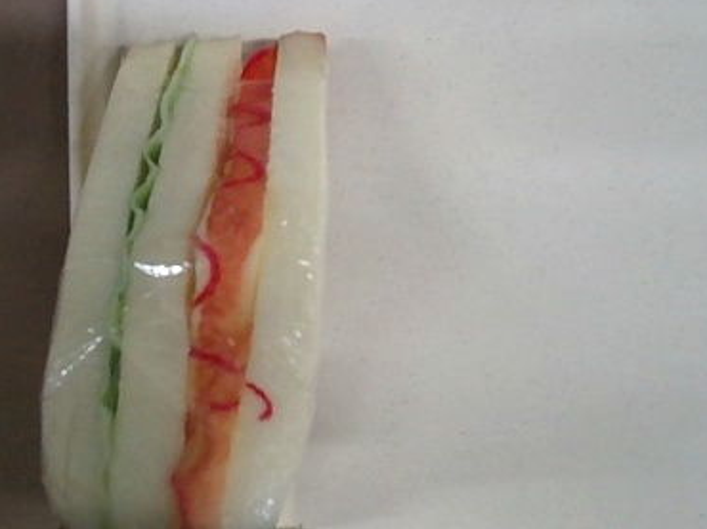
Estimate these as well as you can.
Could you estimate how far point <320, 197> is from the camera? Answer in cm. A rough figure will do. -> 15
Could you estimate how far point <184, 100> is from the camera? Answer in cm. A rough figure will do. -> 16
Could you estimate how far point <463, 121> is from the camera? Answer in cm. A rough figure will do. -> 20
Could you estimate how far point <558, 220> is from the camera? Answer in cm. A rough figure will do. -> 22
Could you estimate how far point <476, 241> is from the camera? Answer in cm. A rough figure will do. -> 22
